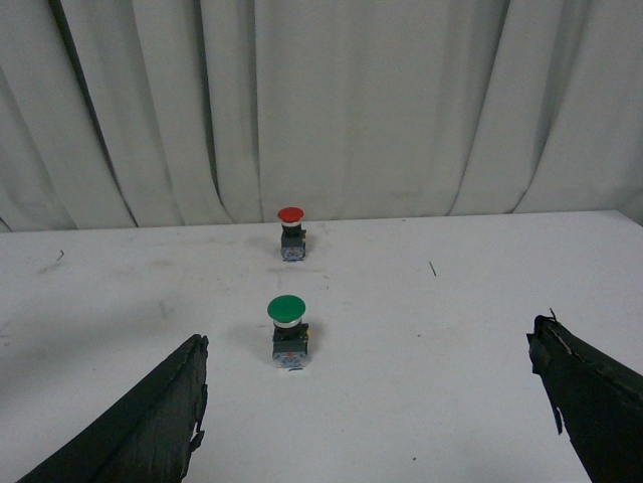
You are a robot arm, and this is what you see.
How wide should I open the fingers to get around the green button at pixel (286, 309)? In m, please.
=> 0.037 m
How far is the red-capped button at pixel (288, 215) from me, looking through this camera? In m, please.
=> 0.578 m
